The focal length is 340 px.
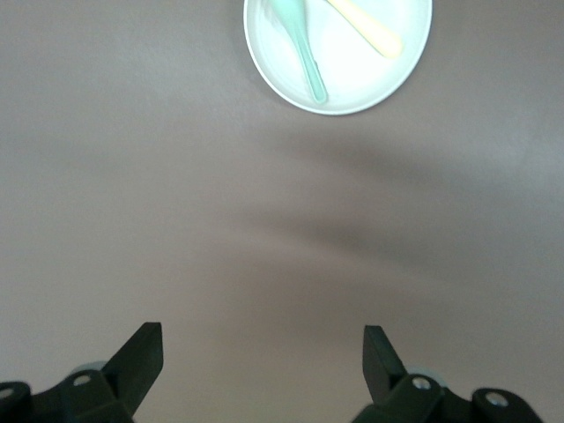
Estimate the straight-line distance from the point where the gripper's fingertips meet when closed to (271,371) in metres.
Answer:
0.400

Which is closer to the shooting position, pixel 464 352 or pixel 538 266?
pixel 538 266

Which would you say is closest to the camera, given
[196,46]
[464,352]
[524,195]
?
[196,46]

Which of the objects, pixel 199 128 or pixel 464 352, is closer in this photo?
pixel 199 128

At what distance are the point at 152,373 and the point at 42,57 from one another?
0.445 meters

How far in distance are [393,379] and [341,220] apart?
34.2cm

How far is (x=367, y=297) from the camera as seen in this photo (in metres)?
0.479

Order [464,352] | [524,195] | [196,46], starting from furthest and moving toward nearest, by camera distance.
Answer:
[464,352], [524,195], [196,46]

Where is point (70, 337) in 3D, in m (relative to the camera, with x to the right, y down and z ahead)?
(-0.334, 0.191, 0.526)

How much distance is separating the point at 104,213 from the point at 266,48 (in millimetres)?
305

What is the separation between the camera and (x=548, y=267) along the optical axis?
0.452 metres

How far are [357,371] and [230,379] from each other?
7.74 inches

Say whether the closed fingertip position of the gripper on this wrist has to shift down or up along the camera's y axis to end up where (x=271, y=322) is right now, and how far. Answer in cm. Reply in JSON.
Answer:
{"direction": "down", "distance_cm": 9.4}

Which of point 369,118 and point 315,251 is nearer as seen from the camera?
point 369,118

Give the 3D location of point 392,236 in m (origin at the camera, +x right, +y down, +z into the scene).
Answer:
(0.143, 0.028, 0.452)

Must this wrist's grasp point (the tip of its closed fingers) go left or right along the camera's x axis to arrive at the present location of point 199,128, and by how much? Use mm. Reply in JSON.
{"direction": "left", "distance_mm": 96}

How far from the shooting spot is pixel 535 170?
1.372 feet

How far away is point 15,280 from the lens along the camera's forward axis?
503mm

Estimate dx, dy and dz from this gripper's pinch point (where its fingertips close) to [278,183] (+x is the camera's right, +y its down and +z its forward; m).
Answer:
(0.002, -0.103, 0.277)

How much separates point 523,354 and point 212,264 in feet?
1.526

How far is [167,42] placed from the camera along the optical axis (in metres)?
0.402

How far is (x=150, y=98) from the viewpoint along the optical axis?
42.1 centimetres

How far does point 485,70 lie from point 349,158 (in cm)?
18.2

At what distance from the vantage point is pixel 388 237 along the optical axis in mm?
453

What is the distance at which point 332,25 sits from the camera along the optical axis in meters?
0.388

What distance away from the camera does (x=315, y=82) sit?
0.400 metres

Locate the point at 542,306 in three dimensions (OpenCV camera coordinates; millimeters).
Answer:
(356, 126, 468)
